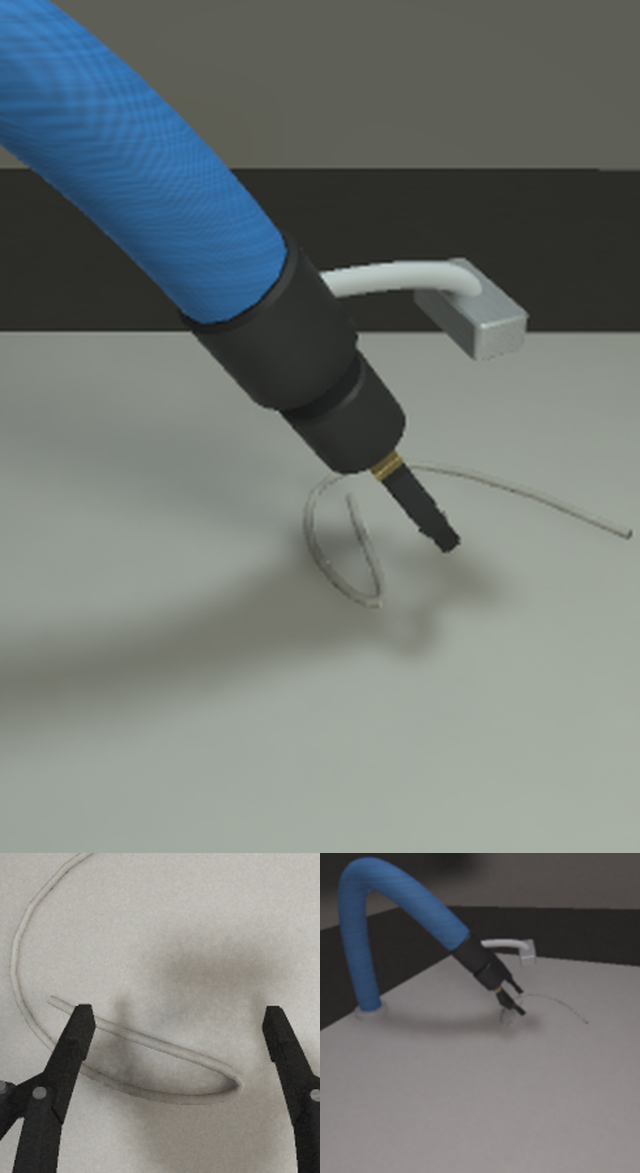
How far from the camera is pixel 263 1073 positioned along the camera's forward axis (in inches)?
6.35

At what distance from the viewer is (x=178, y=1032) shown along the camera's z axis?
17.4 cm

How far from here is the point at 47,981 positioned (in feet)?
0.652

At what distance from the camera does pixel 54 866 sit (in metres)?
0.194

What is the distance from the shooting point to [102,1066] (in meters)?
0.190

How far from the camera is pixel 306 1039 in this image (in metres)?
0.153
